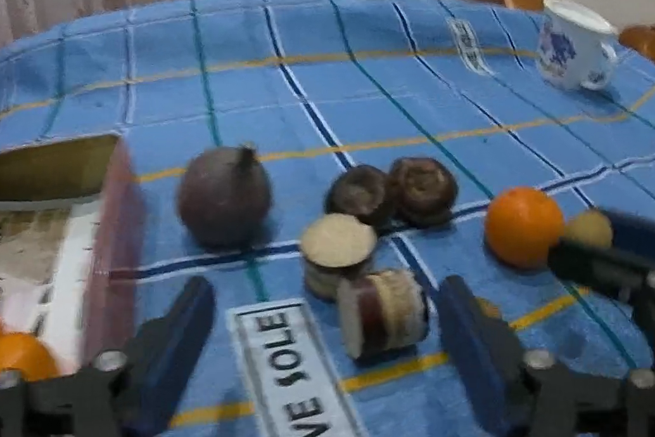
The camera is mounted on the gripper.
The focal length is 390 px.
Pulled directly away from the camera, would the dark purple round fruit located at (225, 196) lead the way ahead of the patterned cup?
no
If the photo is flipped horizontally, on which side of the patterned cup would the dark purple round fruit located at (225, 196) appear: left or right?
right
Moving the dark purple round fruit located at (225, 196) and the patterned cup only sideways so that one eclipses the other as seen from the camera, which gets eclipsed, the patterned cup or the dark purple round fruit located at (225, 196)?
the patterned cup
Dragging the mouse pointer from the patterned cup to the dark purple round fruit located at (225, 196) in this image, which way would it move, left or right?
left
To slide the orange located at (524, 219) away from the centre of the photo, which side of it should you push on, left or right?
left
